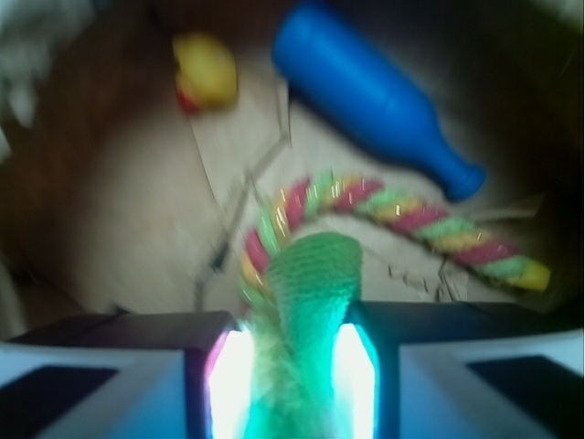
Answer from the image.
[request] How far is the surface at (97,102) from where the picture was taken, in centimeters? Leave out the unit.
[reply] 15.4
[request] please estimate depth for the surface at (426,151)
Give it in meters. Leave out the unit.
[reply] 0.133
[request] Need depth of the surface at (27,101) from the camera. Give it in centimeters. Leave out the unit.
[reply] 9.8
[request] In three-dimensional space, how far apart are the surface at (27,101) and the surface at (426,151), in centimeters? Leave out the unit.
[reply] 16.0
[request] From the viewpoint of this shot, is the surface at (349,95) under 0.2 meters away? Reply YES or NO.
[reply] YES
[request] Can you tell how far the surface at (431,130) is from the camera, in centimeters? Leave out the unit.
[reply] 12.9
